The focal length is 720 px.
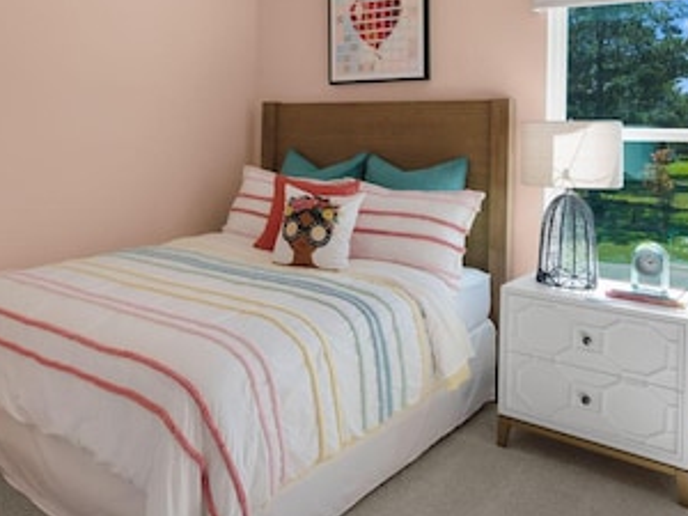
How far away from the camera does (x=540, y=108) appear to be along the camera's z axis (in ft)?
11.4

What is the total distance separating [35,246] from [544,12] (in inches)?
104

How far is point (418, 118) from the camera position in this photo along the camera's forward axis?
12.4ft

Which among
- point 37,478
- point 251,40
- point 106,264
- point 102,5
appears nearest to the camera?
point 37,478

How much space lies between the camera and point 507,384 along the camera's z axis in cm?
311

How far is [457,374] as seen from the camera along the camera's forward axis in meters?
2.94

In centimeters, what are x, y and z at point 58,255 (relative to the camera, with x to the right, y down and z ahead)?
(-142, -1, 347)

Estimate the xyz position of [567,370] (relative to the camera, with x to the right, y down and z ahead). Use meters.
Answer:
(0.87, 0.44, 2.95)

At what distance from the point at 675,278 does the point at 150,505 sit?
8.14 ft

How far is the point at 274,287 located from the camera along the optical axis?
2702 mm

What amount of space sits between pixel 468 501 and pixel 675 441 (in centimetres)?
77

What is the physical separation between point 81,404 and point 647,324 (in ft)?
6.59

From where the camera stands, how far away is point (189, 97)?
13.3 feet

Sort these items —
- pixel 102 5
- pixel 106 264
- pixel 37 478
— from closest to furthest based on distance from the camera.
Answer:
pixel 37 478, pixel 106 264, pixel 102 5

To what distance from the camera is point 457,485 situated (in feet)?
9.20

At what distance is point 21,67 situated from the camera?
319 centimetres

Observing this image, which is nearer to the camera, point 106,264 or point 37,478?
point 37,478

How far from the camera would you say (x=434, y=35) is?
3773mm

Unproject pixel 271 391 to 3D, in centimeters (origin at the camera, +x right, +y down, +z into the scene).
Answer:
(-21, 38, 207)

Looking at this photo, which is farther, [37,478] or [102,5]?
[102,5]

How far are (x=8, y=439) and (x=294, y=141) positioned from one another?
2361mm

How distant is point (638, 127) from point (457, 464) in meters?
1.68
